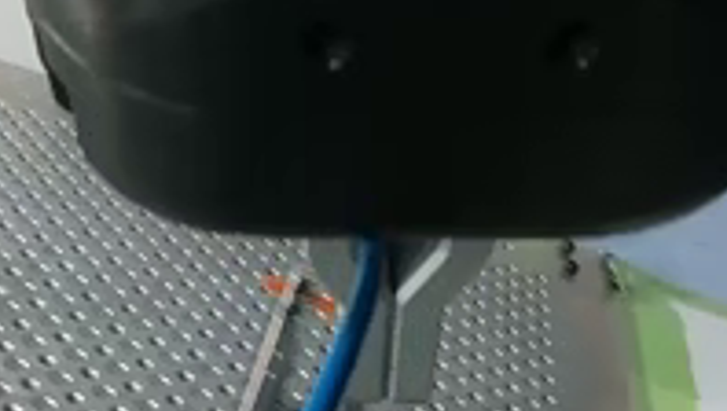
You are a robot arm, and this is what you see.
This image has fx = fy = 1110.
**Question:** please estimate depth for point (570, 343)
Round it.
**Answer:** 0.65 meters

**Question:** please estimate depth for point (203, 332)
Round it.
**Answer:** 0.54 meters

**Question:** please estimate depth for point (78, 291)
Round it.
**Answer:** 0.54 meters

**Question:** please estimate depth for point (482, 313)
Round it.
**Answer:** 0.65 meters

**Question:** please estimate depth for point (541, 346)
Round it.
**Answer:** 0.63 meters

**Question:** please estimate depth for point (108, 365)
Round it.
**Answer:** 0.50 meters

